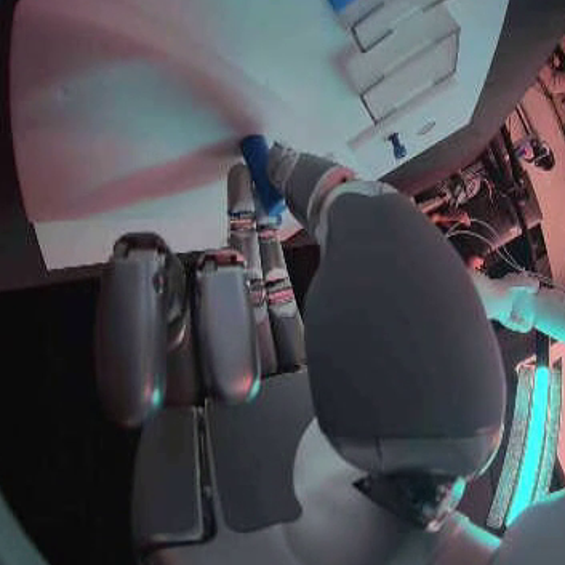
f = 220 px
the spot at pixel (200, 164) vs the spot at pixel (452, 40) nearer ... the spot at pixel (452, 40)
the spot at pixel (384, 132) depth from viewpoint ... 161 millimetres
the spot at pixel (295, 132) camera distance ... 139 millimetres
